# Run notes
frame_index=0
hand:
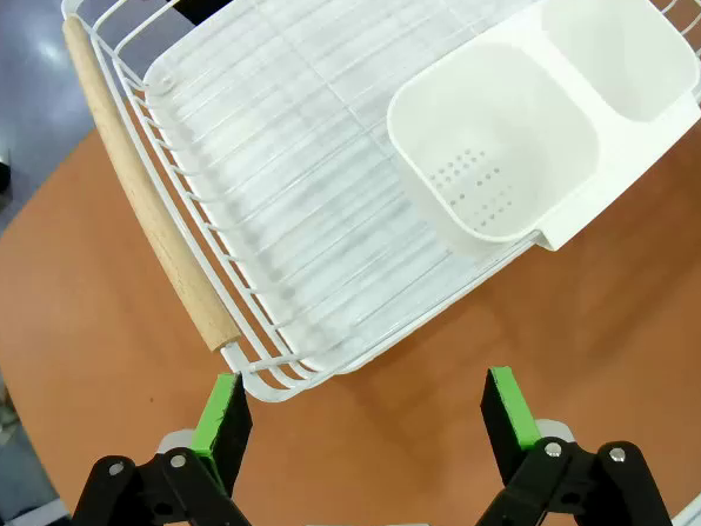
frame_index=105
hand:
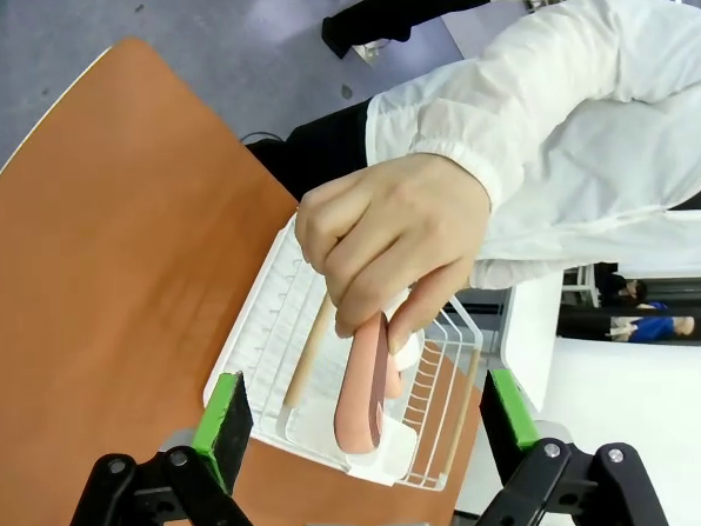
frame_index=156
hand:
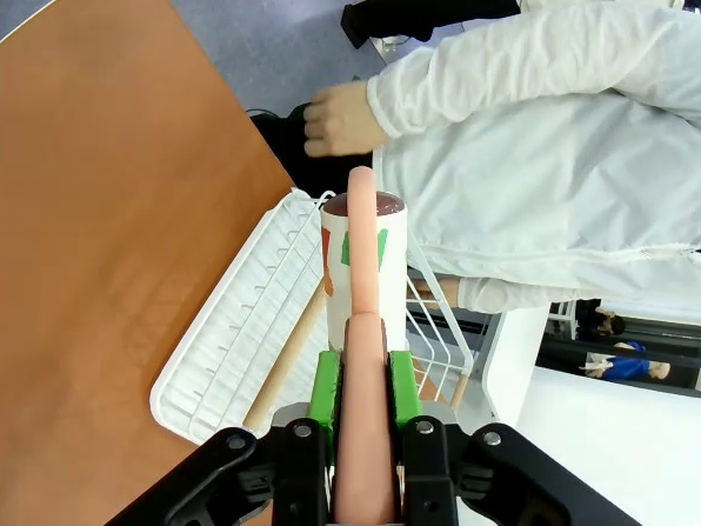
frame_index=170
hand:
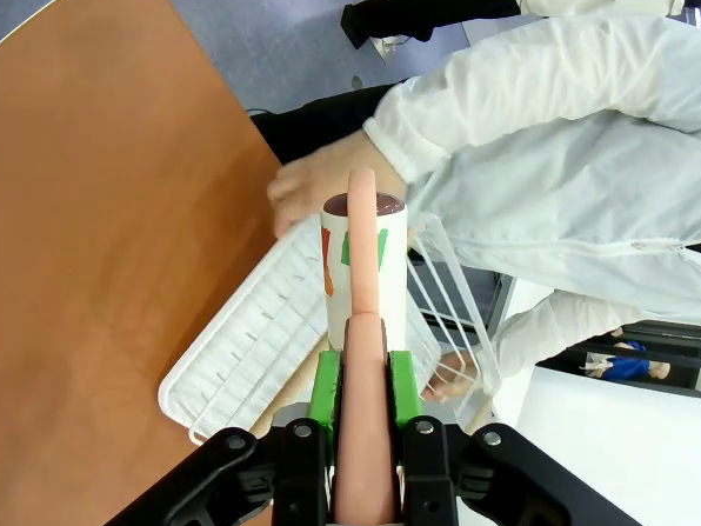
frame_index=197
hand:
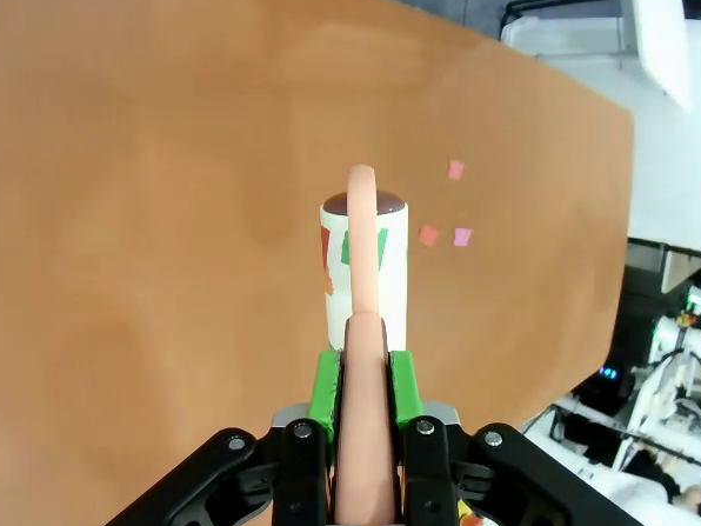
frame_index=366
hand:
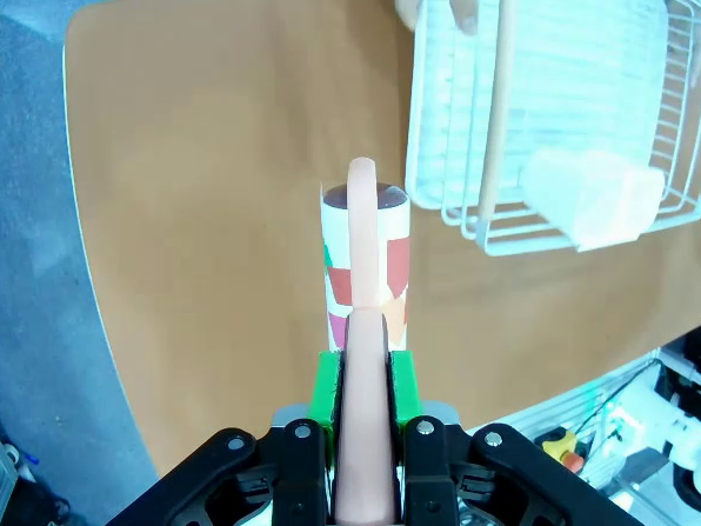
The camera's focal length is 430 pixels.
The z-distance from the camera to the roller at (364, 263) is 0.156 metres.
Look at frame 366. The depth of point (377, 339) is 0.144 metres.
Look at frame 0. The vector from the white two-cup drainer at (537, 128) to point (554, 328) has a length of 0.174 metres.
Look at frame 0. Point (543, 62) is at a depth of 0.143 metres.
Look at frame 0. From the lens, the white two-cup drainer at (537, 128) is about 0.145 metres away.
